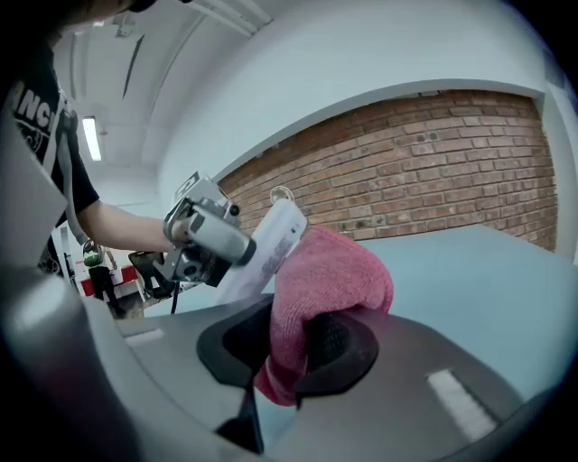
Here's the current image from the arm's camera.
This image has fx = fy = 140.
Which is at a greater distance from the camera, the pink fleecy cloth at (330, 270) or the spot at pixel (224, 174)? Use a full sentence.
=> Looking at the pink fleecy cloth at (330, 270) and the spot at pixel (224, 174), the one further back is the spot at pixel (224, 174).
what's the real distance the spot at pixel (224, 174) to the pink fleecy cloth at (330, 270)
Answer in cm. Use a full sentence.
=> As the crow flies, the spot at pixel (224, 174) to the pink fleecy cloth at (330, 270) is 121 cm.
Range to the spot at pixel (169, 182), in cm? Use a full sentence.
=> The image puts the spot at pixel (169, 182) at a depth of 179 cm.
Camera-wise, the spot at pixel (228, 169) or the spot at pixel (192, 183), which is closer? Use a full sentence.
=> Comparing how far the spot at pixel (228, 169) and the spot at pixel (192, 183) are from the camera, the nearer is the spot at pixel (192, 183).
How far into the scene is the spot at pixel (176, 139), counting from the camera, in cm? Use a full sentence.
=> Seen from the camera, the spot at pixel (176, 139) lies at a depth of 145 cm.
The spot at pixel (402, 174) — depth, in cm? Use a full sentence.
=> The camera sees the spot at pixel (402, 174) at a depth of 50 cm.
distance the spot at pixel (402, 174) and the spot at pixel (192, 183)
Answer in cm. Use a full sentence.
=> The vector from the spot at pixel (402, 174) to the spot at pixel (192, 183) has a length of 75 cm.
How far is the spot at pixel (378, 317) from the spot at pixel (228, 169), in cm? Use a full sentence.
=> A straight line from the spot at pixel (378, 317) to the spot at pixel (228, 169) would be 117 cm long.
